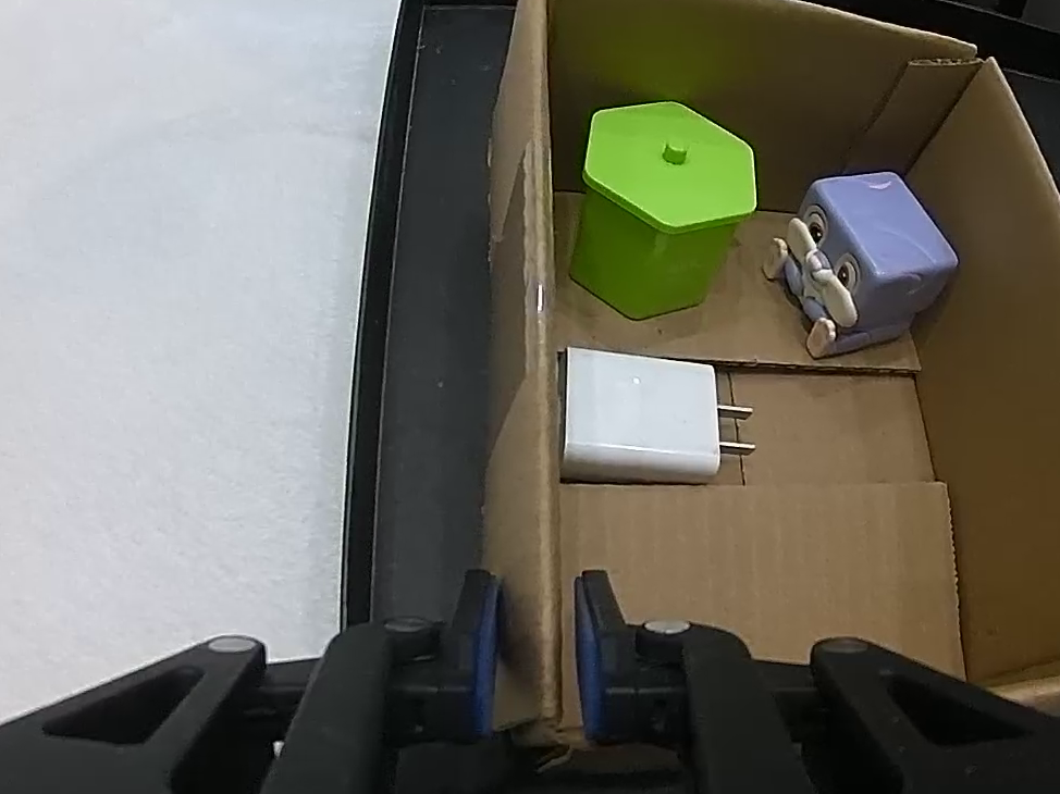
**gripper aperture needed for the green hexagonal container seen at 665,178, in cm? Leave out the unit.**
4.6

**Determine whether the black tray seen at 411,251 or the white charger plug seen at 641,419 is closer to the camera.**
white charger plug

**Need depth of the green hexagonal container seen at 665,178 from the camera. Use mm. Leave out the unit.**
236

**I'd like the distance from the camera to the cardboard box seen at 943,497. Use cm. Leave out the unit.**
24.7

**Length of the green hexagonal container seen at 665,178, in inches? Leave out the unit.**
2.8

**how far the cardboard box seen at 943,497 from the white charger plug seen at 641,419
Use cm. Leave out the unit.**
11.0

